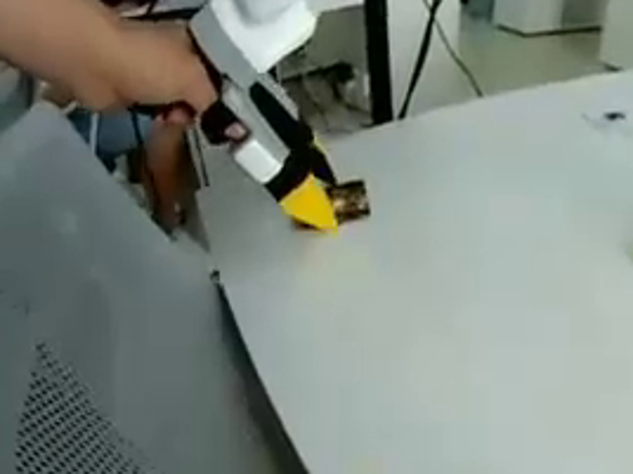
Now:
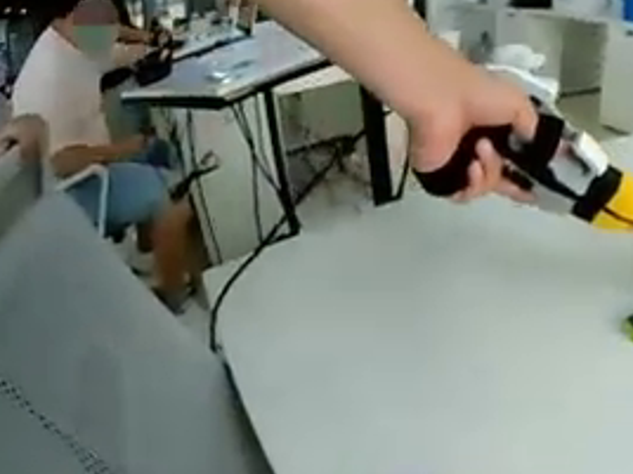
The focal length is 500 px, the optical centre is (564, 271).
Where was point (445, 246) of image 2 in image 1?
[451, 165]
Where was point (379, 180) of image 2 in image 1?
[379, 101]
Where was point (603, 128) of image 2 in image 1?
[603, 65]
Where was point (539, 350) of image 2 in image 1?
[551, 271]
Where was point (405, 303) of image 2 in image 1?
[409, 220]
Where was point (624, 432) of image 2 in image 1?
out of view
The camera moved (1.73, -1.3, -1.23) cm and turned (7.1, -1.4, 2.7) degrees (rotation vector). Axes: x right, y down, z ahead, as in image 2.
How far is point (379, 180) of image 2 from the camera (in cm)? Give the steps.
Match in image 1: (379, 101)
Lens distortion: too large to triangulate
Estimated depth ≈ 73.4 cm
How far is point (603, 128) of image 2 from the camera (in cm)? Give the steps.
Match in image 1: (603, 65)
Lens distortion: too large to triangulate
Estimated depth ≈ 310.5 cm
